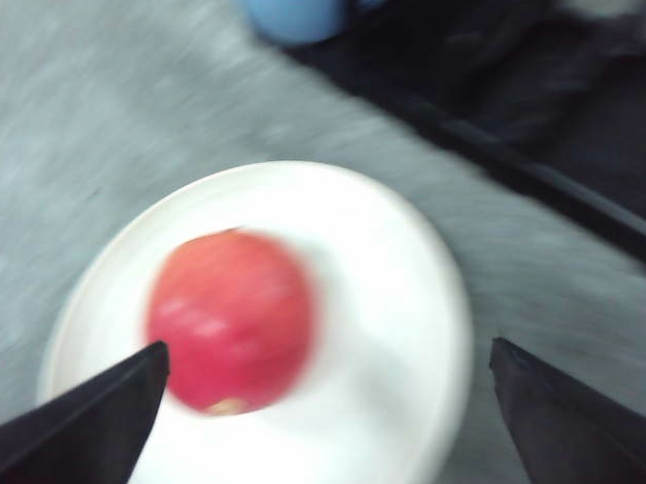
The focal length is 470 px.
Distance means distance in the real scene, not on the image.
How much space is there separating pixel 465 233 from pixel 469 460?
4.33 inches

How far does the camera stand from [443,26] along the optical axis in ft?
0.935

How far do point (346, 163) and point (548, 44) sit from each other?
0.131 m

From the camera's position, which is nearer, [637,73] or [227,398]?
[227,398]

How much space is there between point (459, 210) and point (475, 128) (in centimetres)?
4.4

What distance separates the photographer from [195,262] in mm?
202

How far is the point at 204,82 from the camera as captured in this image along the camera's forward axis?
33.8 centimetres

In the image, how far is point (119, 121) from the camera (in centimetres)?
33.7

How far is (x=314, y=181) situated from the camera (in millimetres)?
258

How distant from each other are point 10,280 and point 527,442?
1.008 ft

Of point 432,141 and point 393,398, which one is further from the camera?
point 432,141

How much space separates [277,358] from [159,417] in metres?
0.082

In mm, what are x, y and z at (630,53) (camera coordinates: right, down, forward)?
(171, -105, 259)

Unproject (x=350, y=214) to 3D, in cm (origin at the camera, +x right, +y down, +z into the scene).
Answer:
(1.5, -1.5, 24.9)

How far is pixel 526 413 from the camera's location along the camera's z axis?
100 mm

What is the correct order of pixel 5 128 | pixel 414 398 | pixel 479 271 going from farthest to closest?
1. pixel 5 128
2. pixel 479 271
3. pixel 414 398

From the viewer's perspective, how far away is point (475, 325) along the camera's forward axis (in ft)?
0.746

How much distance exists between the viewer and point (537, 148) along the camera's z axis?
0.747ft

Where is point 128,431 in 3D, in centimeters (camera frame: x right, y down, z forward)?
(-4.0, 3.9, 9.8)

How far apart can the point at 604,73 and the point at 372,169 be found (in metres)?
0.140

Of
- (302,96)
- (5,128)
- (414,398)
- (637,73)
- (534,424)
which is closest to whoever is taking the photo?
(534,424)

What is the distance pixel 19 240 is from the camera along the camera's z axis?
0.308 metres

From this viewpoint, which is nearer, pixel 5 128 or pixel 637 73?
pixel 637 73
